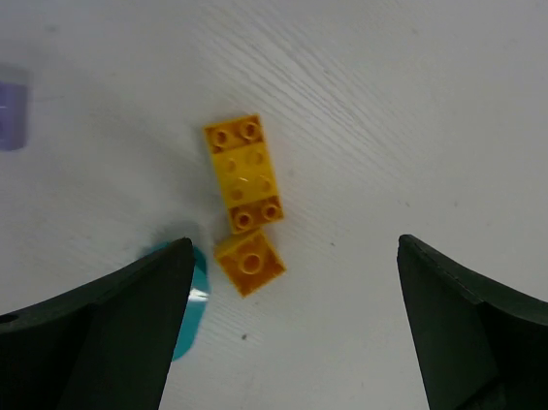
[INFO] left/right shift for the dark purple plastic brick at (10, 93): 13.2 centimeters to the left
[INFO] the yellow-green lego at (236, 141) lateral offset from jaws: 3.4 centimeters to the left
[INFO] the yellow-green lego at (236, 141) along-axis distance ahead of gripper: 7.6 centimeters
